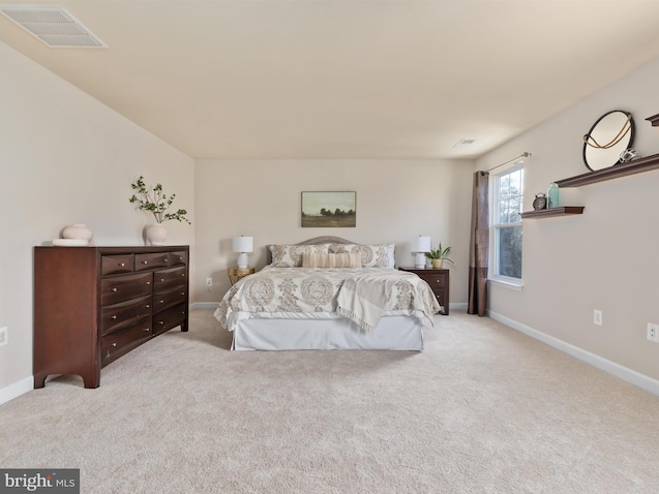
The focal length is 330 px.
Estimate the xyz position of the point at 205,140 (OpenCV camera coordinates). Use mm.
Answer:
(-1618, -1395, 4347)

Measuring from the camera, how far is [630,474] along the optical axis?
4.98ft

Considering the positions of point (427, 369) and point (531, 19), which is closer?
point (531, 19)

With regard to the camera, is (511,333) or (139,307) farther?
(511,333)

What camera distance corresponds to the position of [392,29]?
2.04 meters

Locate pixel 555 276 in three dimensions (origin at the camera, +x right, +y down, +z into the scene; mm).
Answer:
(2333, 305, 3443)

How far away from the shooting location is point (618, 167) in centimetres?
246

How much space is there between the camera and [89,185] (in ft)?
9.89

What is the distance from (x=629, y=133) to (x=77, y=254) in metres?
4.27

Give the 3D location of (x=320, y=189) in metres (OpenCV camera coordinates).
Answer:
(-0.15, -0.93, 5.42)

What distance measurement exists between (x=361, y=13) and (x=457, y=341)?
3140 mm

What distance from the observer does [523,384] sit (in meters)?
2.49

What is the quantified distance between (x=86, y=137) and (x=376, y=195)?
3.81m

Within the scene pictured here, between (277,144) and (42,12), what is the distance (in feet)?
9.14

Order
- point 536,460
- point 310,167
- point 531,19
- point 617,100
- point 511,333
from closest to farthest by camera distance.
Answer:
point 536,460, point 531,19, point 617,100, point 511,333, point 310,167

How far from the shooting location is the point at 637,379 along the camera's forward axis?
249cm

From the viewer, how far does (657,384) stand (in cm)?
235

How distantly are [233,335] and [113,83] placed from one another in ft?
8.31

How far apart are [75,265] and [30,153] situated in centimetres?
87

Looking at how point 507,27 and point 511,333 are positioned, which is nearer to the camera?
point 507,27

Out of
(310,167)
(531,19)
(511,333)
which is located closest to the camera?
(531,19)

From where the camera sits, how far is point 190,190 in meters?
5.27

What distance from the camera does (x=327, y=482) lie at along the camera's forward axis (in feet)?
4.83
